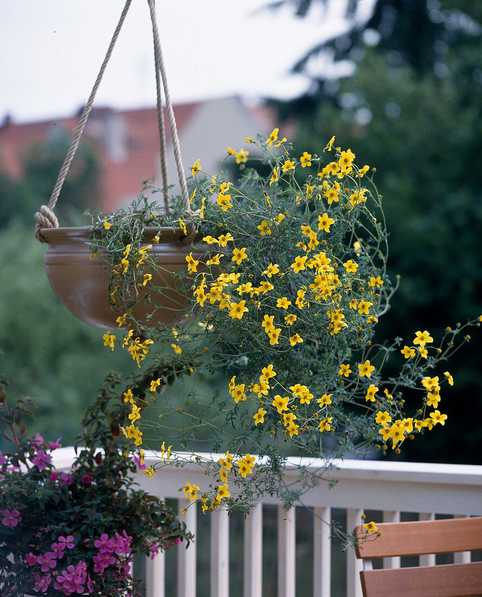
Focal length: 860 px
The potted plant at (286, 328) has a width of 0.50 m.
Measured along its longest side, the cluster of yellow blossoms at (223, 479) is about 0.12 m.
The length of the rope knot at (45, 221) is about 0.05 m.
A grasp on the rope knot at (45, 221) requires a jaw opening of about 0.04 m.
